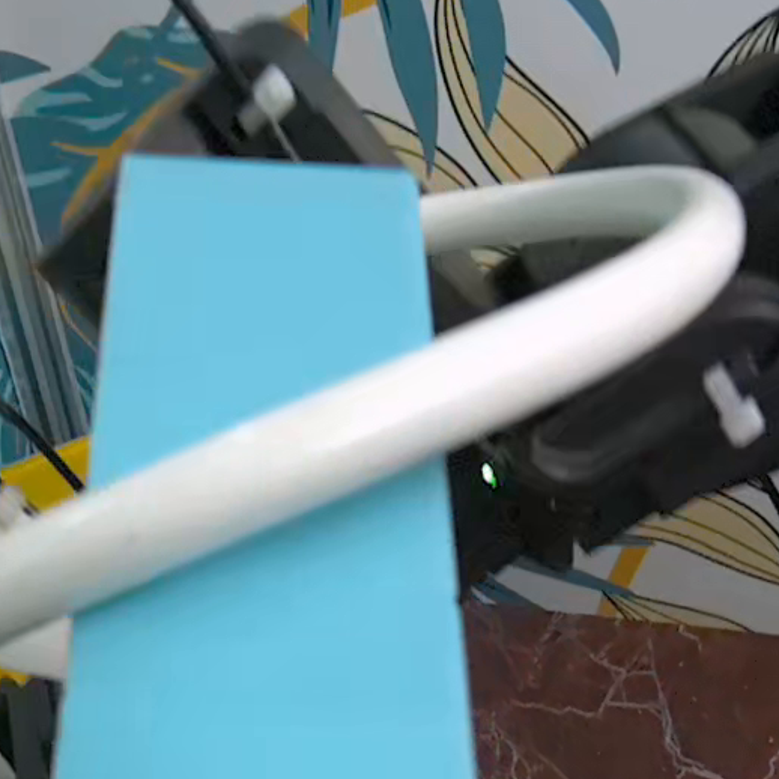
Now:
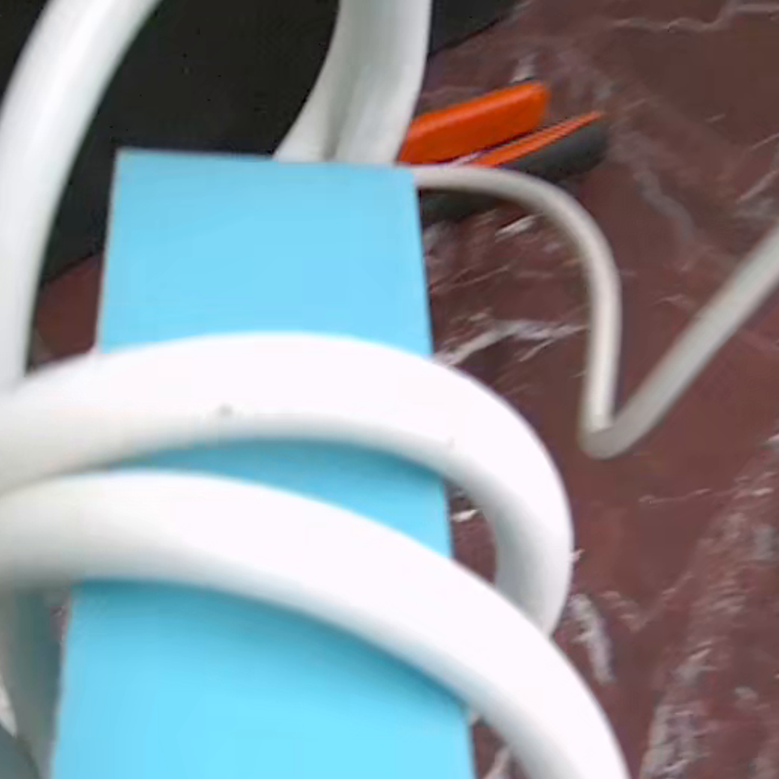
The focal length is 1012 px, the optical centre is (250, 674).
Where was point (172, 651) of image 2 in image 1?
moved
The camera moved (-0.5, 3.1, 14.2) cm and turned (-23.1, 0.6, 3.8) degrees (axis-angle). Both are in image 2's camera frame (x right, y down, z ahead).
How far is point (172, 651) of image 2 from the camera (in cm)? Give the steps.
In image 1: it moved, so can't triangulate
Depth ≈ 7.4 cm
